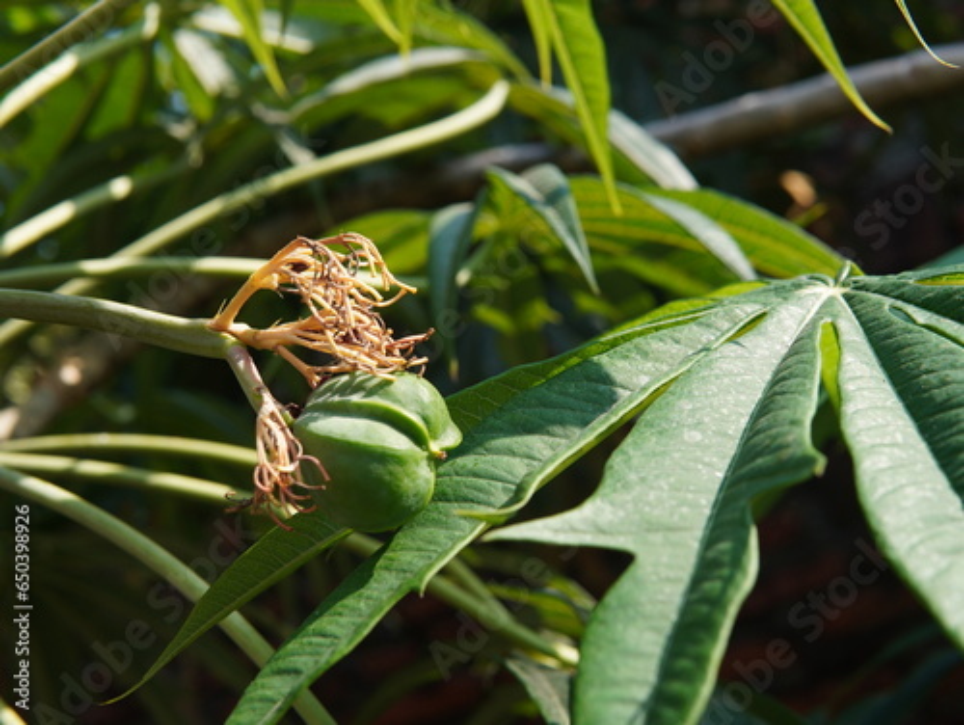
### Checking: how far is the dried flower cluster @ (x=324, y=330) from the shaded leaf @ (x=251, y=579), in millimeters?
Roughly 48 millimeters in a straight line.

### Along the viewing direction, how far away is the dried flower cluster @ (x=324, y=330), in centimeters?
Estimated at 32.0 centimeters.

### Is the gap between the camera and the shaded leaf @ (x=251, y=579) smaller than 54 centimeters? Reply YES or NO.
YES.

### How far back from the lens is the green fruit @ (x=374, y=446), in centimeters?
Roughly 30.4 centimeters.

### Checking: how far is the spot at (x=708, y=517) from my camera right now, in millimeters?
I'd estimate 281 millimeters.

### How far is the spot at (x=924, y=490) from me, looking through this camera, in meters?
The depth is 0.281 meters.

